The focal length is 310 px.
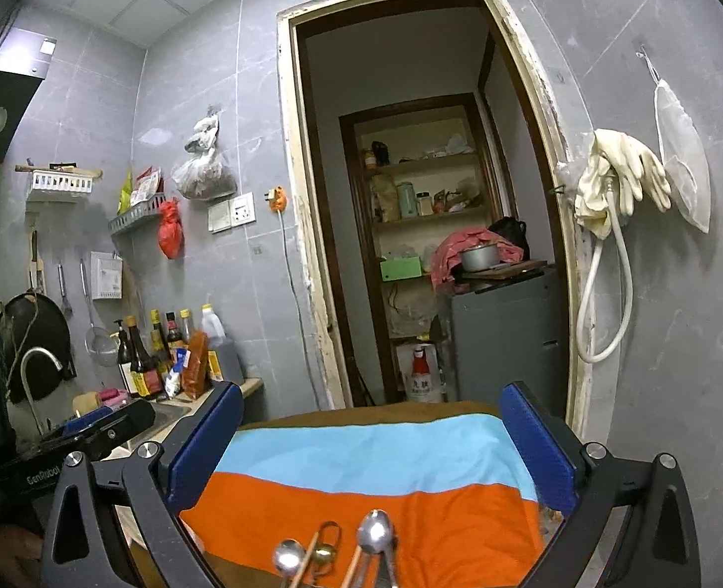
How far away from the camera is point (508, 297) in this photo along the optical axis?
1045 millimetres

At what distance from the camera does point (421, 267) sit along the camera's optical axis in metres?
1.906

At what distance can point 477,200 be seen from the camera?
1.890m

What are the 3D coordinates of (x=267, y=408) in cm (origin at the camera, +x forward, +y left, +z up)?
(89.3, 30.0, -36.1)

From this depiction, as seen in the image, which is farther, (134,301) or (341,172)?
(341,172)

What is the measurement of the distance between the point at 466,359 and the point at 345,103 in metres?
1.877

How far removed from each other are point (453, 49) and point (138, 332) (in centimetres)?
219.4

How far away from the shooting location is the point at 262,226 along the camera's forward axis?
2.683ft

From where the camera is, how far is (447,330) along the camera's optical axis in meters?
1.239

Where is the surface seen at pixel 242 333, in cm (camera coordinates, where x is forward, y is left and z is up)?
(87.6, 35.9, -11.8)

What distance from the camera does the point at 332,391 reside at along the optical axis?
2.784 feet

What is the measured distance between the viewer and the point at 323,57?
1.659 meters

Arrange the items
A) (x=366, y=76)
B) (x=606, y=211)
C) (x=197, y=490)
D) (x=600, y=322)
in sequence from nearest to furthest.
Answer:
1. (x=197, y=490)
2. (x=606, y=211)
3. (x=600, y=322)
4. (x=366, y=76)

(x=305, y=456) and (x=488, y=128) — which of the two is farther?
(x=488, y=128)

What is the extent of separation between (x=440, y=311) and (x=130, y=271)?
1394mm

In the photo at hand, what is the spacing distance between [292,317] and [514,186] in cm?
145.9

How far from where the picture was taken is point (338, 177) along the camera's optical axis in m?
1.995

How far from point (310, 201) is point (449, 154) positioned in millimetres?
1417

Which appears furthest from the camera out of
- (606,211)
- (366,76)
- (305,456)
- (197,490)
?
(366,76)

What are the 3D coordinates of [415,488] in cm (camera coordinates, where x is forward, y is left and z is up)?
(33.2, -6.8, -24.9)

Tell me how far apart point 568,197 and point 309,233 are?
68.6cm

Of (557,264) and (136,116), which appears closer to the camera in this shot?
(557,264)

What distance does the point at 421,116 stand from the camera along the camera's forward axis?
1.873m
